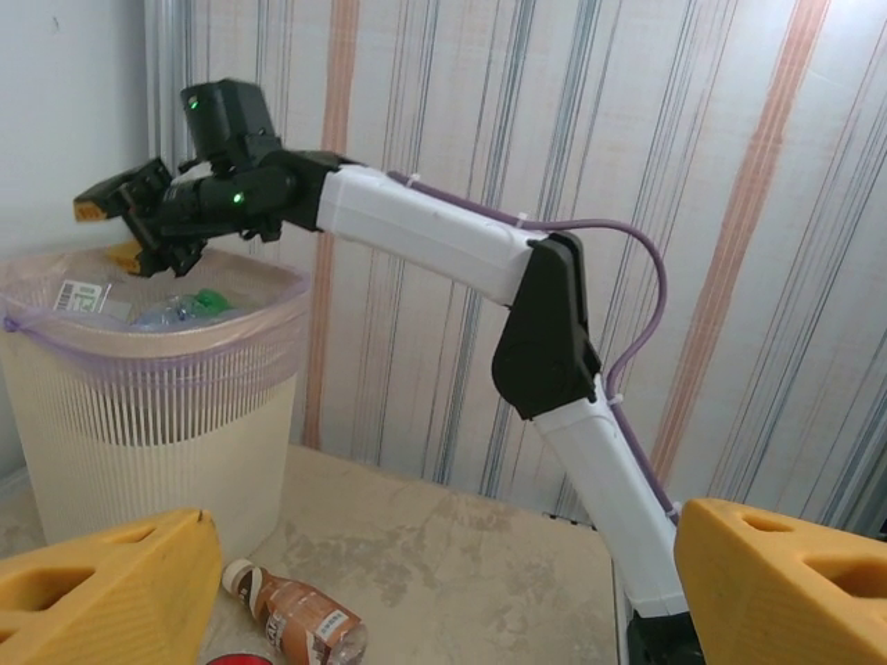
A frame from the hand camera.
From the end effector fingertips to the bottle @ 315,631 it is 44.3 centimetres.
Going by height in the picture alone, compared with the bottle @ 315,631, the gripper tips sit higher.
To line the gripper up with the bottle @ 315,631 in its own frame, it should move 10.8 centimetres left and 36.3 centimetres down.
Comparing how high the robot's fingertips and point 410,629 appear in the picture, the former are higher.
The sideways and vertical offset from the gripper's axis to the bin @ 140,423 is 23.9 centimetres left and 18.2 centimetres down.
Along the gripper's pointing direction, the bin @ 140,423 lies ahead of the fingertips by 27.9 centimetres.
